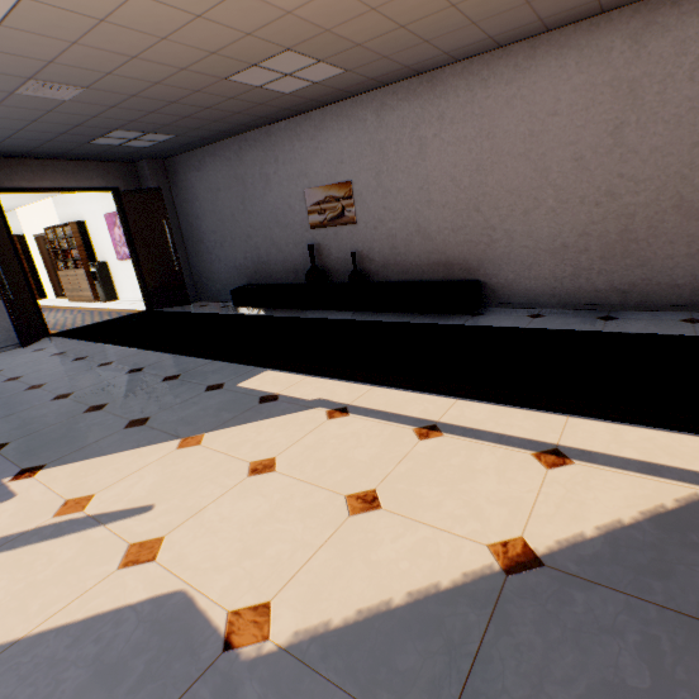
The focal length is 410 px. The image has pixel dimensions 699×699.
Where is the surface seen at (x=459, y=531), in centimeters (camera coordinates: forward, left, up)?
(177, -49, -81)

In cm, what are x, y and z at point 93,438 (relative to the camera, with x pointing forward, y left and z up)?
(322, 196, -69)

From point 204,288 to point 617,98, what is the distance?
26.5 ft

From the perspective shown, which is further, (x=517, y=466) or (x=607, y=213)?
(x=607, y=213)

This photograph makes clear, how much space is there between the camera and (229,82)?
15.6 feet

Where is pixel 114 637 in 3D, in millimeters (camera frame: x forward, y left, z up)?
(1531, 864, -1068)

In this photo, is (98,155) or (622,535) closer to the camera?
(622,535)

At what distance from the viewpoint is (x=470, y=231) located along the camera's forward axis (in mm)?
5396

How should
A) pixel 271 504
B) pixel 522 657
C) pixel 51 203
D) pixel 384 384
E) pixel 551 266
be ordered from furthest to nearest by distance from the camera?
pixel 51 203 → pixel 551 266 → pixel 384 384 → pixel 271 504 → pixel 522 657

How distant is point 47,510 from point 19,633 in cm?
90

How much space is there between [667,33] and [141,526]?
5.86 metres

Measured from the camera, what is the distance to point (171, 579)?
5.76 ft

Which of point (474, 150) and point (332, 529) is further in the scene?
point (474, 150)

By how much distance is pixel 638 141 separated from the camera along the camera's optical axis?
13.4 feet

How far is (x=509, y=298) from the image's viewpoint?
17.6ft

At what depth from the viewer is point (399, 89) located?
5379mm

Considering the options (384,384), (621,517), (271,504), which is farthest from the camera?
(384,384)

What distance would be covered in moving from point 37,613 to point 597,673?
2.07 meters

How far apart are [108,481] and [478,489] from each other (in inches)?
87.5

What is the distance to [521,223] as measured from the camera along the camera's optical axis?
499cm

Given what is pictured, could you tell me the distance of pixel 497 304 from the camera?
547 cm

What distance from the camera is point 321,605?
1519mm

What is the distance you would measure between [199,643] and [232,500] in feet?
2.63
